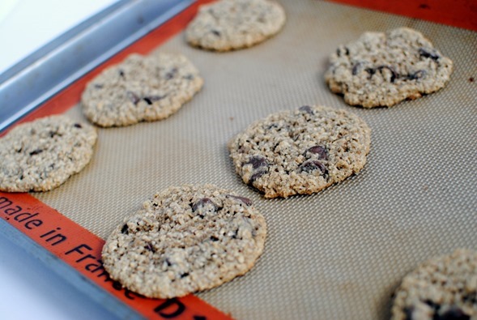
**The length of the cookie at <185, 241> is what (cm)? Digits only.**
7.0

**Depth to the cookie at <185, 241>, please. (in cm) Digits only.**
31.5

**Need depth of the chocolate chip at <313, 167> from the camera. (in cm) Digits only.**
33.7

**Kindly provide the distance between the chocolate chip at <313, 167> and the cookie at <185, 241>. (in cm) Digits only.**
6.8

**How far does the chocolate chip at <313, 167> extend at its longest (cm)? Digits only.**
1.3

